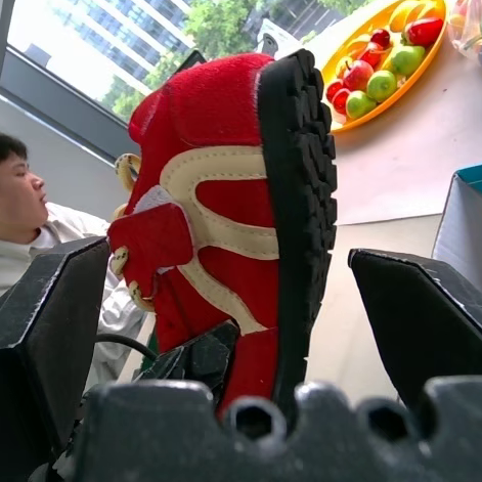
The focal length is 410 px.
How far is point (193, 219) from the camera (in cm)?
13.4
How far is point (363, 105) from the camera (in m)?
0.43
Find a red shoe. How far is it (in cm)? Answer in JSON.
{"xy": [221, 236], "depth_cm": 13.0}
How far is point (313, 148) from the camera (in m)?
0.12
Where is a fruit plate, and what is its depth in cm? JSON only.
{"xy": [381, 20], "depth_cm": 48.5}
